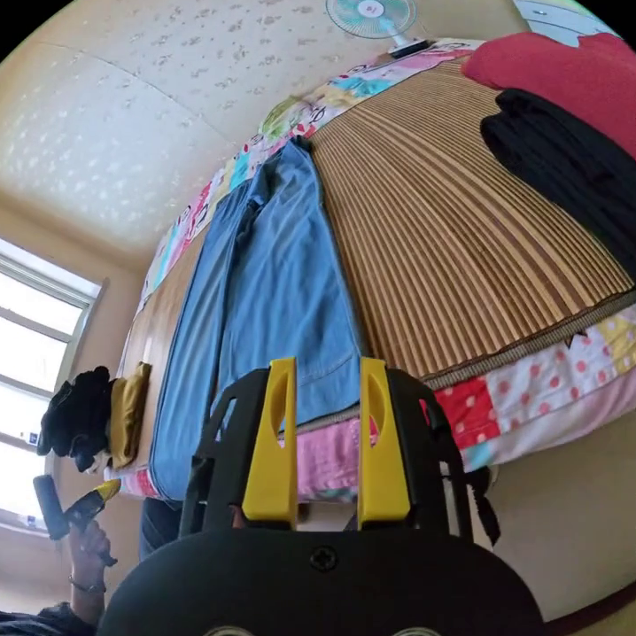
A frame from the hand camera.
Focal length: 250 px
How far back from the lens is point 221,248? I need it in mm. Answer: Approximately 648 mm
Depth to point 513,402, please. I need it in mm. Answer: Approximately 147 mm
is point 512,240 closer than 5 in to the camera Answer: No
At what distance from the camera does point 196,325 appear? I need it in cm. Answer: Approximately 54.2 cm
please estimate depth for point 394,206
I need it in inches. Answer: Approximately 12.6 in
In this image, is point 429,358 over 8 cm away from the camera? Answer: Yes
